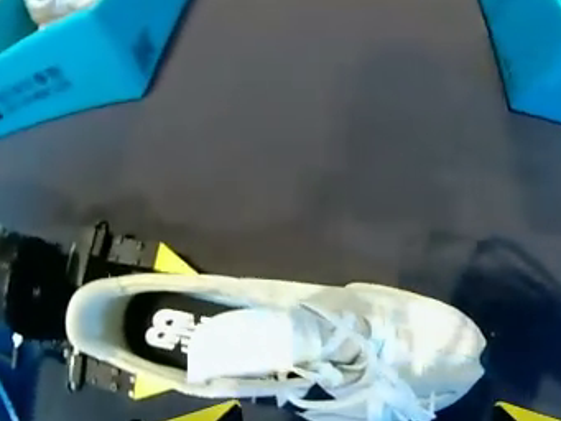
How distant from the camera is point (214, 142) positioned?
33.5cm

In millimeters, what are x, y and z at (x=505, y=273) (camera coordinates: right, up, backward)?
(203, -52, -262)

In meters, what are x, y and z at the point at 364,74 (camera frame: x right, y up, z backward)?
(0.080, 0.148, -0.344)

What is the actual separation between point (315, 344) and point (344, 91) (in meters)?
0.259

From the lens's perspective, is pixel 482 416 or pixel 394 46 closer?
pixel 482 416

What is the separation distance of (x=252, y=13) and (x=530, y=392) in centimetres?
52.7

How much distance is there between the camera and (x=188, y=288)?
211 millimetres

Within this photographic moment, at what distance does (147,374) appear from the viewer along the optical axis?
189 millimetres

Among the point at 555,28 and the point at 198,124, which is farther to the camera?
the point at 198,124

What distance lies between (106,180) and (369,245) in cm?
27.9

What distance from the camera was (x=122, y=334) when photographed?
9.55 inches

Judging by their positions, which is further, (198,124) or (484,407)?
(198,124)

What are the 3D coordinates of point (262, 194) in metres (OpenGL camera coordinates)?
(-0.016, 0.014, -0.311)

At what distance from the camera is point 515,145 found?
0.302 m

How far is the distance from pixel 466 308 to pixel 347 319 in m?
0.146

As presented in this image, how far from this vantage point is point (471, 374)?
188mm

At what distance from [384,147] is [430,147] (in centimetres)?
4.6

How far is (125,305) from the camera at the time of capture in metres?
0.250

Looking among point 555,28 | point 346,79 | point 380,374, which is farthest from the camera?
point 346,79

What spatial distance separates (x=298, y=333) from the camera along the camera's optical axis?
17.1 centimetres

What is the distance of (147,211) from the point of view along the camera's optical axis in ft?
1.053

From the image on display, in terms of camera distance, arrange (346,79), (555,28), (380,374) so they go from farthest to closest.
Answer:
(346,79) > (555,28) > (380,374)

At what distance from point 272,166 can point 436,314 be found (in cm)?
19.2
